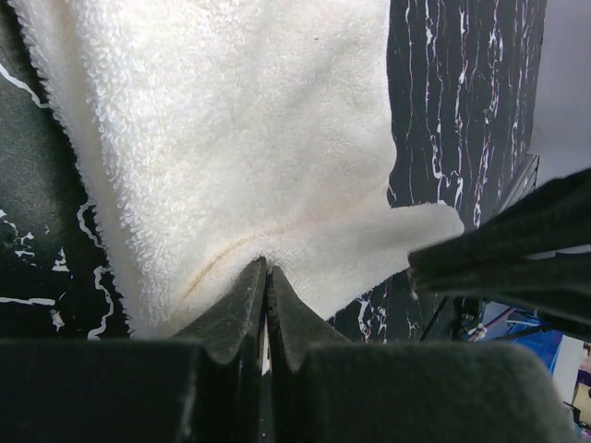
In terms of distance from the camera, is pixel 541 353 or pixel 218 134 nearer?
pixel 218 134

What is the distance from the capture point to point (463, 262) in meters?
0.116

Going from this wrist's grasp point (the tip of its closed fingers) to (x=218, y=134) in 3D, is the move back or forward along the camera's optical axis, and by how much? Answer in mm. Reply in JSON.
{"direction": "back", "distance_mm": 37}

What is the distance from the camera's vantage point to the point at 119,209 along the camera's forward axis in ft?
0.296

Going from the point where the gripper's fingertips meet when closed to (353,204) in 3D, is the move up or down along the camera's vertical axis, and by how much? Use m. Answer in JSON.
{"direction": "up", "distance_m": 0.028}

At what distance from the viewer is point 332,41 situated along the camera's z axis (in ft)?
0.479

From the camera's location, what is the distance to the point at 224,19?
105 millimetres

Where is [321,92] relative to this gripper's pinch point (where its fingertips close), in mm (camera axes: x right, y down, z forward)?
(21, -68, 2)

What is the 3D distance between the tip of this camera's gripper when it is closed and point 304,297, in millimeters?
23

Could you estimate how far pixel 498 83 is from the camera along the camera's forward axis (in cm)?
42.2

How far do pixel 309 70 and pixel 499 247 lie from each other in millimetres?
83

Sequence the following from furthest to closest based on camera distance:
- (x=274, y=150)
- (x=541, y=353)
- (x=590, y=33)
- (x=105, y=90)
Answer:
(x=541, y=353) → (x=590, y=33) → (x=274, y=150) → (x=105, y=90)

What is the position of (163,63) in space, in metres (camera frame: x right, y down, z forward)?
(-0.031, -0.037, 0.092)

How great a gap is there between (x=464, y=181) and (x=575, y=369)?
3.315 meters

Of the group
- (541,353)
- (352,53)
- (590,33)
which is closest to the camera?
(352,53)

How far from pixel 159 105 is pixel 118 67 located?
0.012 m

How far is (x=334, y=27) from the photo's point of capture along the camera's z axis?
0.145 metres

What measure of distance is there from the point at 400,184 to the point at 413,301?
111 millimetres

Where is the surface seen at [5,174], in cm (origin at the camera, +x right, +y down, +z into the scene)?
(-6.6, -1.1, 8.6)

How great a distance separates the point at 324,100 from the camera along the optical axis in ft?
0.503

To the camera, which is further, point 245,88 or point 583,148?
point 583,148

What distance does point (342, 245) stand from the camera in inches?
6.67

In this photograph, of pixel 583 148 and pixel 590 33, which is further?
pixel 583 148

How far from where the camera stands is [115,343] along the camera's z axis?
1.29 inches

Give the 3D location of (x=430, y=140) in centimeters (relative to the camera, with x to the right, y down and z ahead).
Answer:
(9.7, -5.8, 29.6)

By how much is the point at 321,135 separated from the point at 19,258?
109 millimetres

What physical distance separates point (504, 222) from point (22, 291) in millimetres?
128
